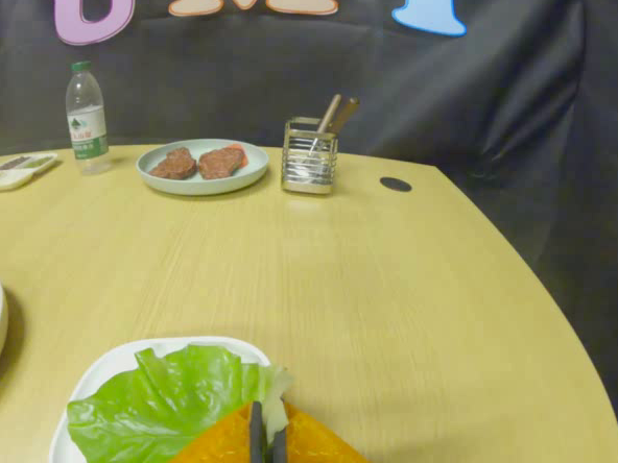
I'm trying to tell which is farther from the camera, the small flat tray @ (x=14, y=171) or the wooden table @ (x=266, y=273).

The small flat tray is the more distant one.

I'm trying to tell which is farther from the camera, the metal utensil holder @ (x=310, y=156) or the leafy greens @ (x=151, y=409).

The metal utensil holder is the more distant one.

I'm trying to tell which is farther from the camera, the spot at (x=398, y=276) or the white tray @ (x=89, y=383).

The spot at (x=398, y=276) is the more distant one.

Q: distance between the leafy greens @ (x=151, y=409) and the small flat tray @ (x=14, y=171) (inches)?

I'd say 26.7 inches.

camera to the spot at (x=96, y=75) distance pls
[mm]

Estimated at 677 millimeters.

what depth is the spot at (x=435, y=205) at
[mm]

Estimated at 494 millimeters.

